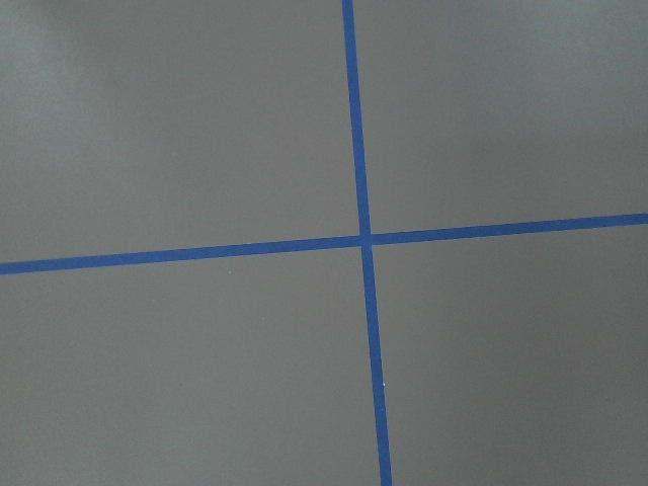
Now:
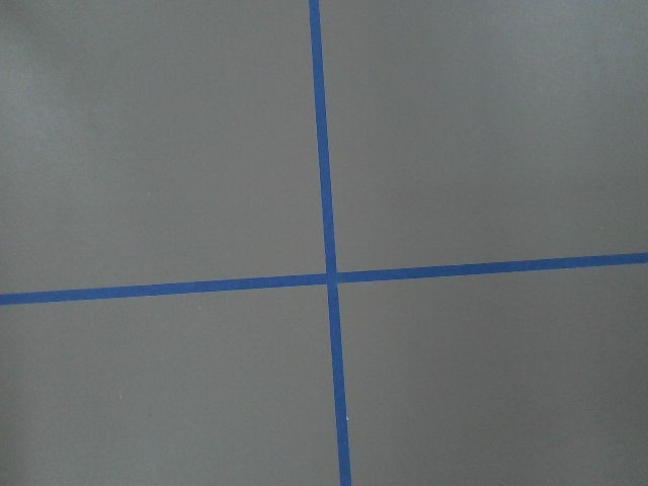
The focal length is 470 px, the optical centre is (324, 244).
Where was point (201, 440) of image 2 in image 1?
[235, 408]
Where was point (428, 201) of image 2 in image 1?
[464, 160]
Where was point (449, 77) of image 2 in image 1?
[483, 30]
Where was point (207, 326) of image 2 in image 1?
[237, 291]
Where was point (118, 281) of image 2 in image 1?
[145, 246]
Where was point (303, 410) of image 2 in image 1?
[338, 376]
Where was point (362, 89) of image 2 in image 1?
[394, 43]
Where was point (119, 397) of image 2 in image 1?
[149, 365]
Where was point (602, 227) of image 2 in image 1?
[644, 184]
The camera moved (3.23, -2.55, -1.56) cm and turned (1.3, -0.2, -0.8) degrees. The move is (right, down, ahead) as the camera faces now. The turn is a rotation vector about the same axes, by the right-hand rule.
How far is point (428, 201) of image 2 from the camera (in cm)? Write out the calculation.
Match in image 1: (464, 160)
Lens distortion: small
With the camera's turn undone = (464, 160) rotated by (-1.3, 0.2, 0.8) degrees = (466, 173)
Parallax in x = 466 - 428 = 38 px
Pixels from centre = 466 - 324 = 142 px
Depth = (focal length · move right - pixels from centre · move ahead) / parallax = (470 · 3.23 - 142 · (-1.56)) / 38 = (1518.1 - (-221.52)) / 38 = 1739.62 / 38 = 45.8 cm
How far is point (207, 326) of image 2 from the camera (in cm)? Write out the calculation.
Match in image 1: (237, 291)
Lens distortion: small
With the camera's turn undone = (237, 291) rotated by (-1.3, 0.2, 0.8) degrees = (238, 301)
Parallax in x = 238 - 207 = 31 px
Pixels from centre = 238 - 324 = -86 px
Depth = (focal length · move right - pixels from centre · move ahead) / parallax = (470 · 3.23 - (-86) · (-1.56)) / 31 = (1518.1 - 134.16) / 31 = 1383.94 / 31 = 44.6 cm
